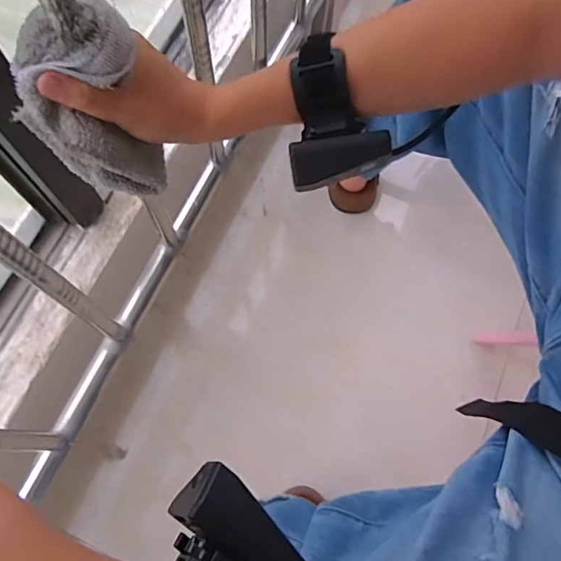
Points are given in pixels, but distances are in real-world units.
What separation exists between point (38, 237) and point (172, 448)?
1.145 feet

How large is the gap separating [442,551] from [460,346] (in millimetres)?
493

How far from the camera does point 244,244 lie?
0.808 metres

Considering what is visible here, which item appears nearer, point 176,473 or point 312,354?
point 176,473

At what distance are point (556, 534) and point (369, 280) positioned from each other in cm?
49.4

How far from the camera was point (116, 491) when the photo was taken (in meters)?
0.679

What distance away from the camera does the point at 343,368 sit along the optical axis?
77.7cm

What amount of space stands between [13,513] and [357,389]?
628mm

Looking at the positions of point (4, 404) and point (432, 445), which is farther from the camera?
point (432, 445)

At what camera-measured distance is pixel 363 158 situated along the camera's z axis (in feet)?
1.126

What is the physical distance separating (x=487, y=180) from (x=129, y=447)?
580 mm

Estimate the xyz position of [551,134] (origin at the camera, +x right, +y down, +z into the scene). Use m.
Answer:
(0.232, -0.125, 0.427)

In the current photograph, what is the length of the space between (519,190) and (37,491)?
21.35 inches

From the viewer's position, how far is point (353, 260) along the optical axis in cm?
80.6

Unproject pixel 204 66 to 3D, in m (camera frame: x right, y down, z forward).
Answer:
(-0.069, -0.196, 0.447)

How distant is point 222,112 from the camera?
337 mm

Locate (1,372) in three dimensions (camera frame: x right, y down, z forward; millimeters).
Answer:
(-302, 100, 532)

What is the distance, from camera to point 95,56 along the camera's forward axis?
275mm

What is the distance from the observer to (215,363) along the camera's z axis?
769 mm

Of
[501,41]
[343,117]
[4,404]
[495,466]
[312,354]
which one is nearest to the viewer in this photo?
[501,41]

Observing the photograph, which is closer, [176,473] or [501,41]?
[501,41]

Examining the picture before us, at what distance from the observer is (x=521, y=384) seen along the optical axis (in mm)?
730

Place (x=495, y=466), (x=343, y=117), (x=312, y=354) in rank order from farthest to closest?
(x=312, y=354), (x=495, y=466), (x=343, y=117)
